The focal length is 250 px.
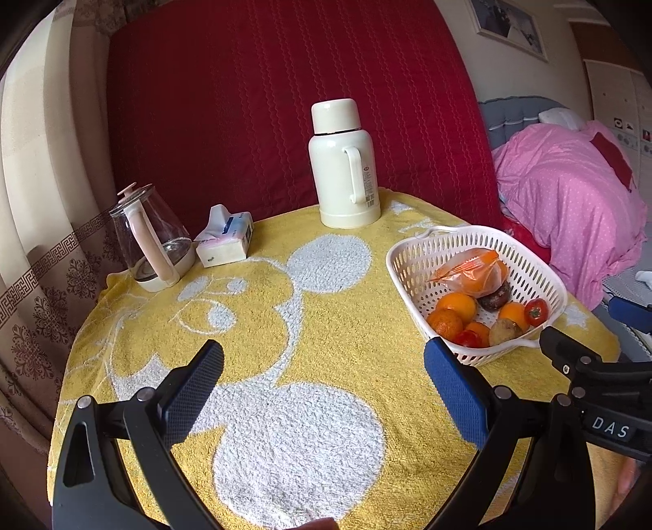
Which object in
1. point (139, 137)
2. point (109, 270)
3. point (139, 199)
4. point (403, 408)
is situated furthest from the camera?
point (139, 137)

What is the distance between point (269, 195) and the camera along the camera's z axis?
0.926m

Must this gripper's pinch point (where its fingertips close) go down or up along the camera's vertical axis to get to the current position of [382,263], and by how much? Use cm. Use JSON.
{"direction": "up", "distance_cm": 4.3}

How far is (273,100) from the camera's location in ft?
2.652

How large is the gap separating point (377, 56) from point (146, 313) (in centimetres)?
121.8

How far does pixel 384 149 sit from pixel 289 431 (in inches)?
39.47

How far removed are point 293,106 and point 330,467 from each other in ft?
3.436

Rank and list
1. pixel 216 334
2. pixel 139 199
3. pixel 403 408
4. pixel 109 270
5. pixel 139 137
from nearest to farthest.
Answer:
pixel 403 408
pixel 216 334
pixel 139 199
pixel 109 270
pixel 139 137

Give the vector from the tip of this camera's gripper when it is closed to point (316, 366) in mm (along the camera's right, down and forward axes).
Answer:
(-7, 63, 110)

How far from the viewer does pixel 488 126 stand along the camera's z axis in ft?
3.512

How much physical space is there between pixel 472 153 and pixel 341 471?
1259 mm

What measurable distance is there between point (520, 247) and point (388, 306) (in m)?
0.177

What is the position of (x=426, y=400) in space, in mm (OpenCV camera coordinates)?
(90, 115, 185)

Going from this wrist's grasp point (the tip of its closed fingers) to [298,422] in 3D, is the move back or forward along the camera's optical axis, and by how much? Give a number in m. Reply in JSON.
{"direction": "forward", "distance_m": 0.061}

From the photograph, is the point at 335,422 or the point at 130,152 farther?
the point at 130,152

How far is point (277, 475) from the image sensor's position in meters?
0.149

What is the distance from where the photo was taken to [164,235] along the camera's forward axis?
42.2cm

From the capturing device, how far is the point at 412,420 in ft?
0.567

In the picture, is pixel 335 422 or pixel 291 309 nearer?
pixel 335 422

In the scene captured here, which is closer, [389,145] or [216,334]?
[216,334]

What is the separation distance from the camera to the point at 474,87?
1.007 metres

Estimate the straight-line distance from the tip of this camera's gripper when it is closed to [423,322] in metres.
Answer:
0.084

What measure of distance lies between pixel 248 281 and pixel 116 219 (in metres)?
0.296

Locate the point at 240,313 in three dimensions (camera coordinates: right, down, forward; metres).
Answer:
(-0.113, 0.060, 0.326)

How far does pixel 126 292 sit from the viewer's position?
16.89 inches

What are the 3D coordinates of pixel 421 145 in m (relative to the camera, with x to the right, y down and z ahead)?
(0.417, -0.525, 0.917)

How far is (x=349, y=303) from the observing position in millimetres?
307
